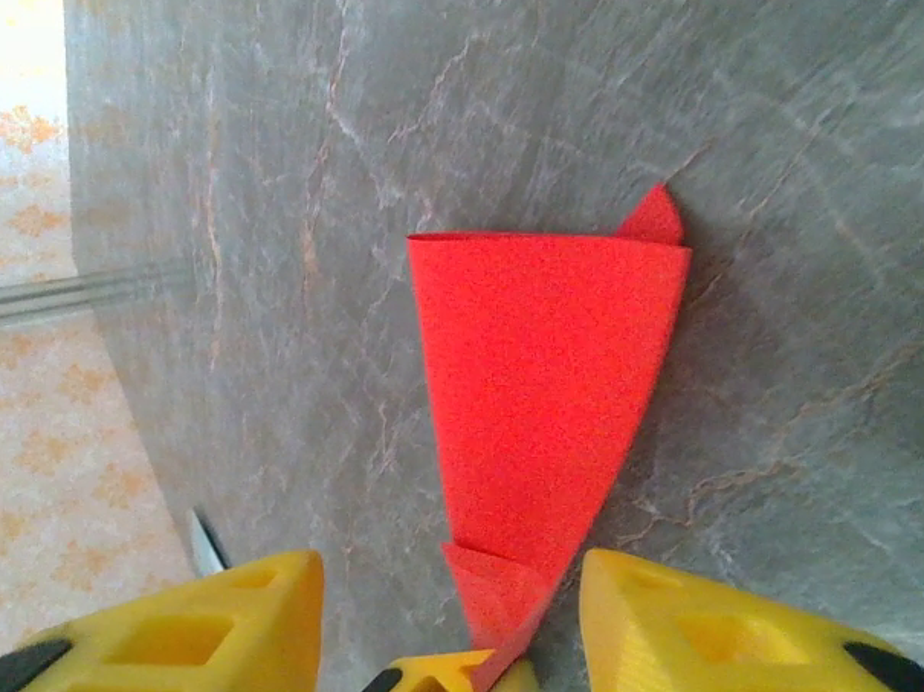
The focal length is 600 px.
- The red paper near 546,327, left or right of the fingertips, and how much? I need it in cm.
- right: 2.3 centimetres
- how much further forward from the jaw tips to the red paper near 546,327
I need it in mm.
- 68 millimetres
